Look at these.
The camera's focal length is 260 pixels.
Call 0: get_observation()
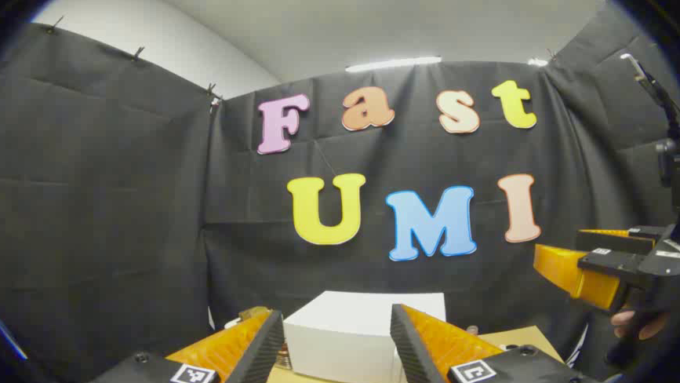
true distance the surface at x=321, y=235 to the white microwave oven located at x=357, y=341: 610 millimeters
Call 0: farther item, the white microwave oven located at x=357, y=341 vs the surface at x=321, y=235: the surface at x=321, y=235
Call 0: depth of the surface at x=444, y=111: 1035 millimeters
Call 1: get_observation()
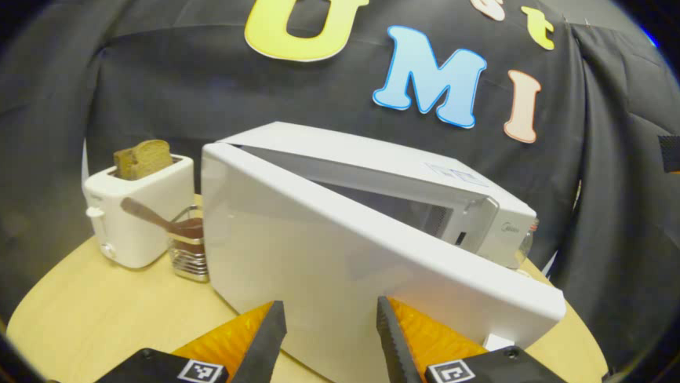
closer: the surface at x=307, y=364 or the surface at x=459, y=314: the surface at x=459, y=314
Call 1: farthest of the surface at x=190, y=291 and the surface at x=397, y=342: the surface at x=190, y=291
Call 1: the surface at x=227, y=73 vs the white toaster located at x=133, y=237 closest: the white toaster located at x=133, y=237
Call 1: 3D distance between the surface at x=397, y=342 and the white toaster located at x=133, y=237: 423 millimeters
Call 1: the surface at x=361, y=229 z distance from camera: 140 millimeters
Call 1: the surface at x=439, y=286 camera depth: 116 millimeters
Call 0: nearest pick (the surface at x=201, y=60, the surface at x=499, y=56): the surface at x=201, y=60
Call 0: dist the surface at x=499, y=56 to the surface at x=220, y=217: 3062 millimeters
